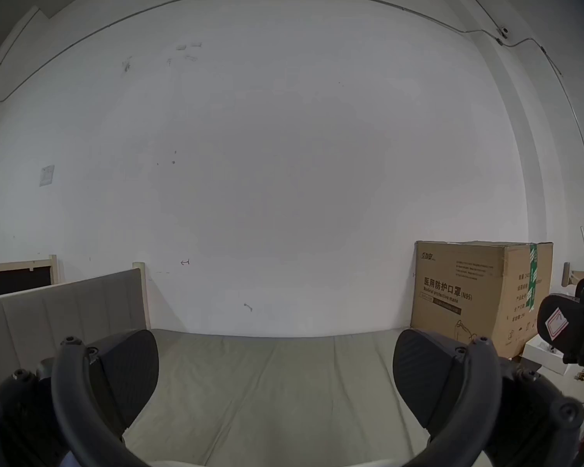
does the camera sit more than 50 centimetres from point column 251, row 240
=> yes
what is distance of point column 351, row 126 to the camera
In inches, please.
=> 43.9 inches or so.
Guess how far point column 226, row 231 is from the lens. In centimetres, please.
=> The camera is 107.6 centimetres from point column 226, row 231.
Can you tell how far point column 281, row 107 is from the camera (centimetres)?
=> Approximately 109.8 centimetres.
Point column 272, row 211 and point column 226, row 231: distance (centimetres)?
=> It's about 25.6 centimetres.
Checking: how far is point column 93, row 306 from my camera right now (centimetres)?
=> About 59.9 centimetres.
